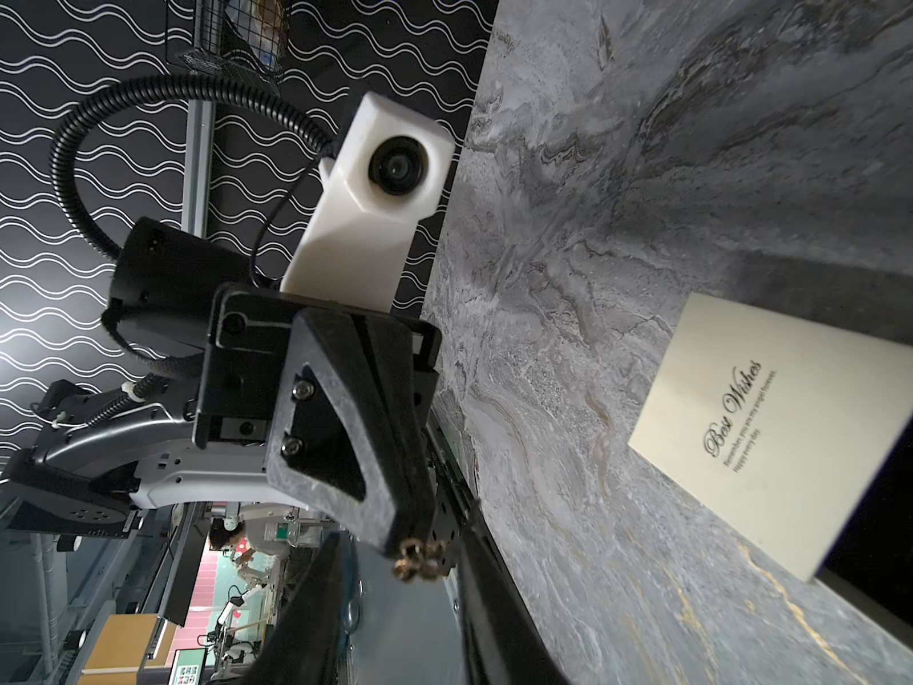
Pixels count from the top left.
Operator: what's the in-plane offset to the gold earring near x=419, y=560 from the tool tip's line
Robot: Right 0.003 m / down 0.001 m
